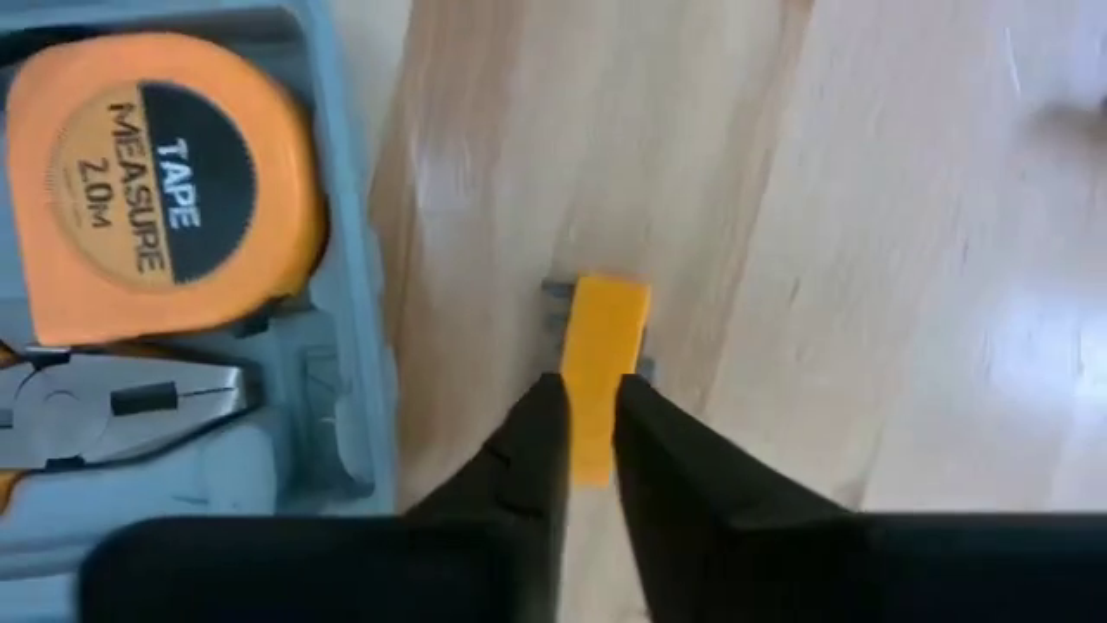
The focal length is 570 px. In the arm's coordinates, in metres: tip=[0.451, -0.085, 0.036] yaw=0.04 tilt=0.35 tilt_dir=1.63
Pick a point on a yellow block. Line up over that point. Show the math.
Yellow block: at (609, 312)
Going straight down, the gripper lands at: (596, 384)
Error right in the picture: about 0.002 m
Error up in the picture: about 0.019 m
Picture right, in the arm's axes = (cos(yaw), sin(yaw)) = (cos(0.04), sin(0.04)) = (0.999, 0.040)
Picture up, in the arm's axes = (-sin(yaw), cos(yaw)) = (-0.040, 0.999)
Move = error right * picture right + error up * picture up = 0.002 * (0.999, 0.040) + 0.019 * (-0.040, 0.999) = (0.001, 0.019) m
Target = tip + move = (0.451, -0.085) + (0.001, 0.019) = (0.452, -0.066) m
Length of the move = sqrt(0.001^2 + 0.019^2) = 0.019 m
Lined up before moving (within 0.02 m)? 0.019 < 0.02, so yes
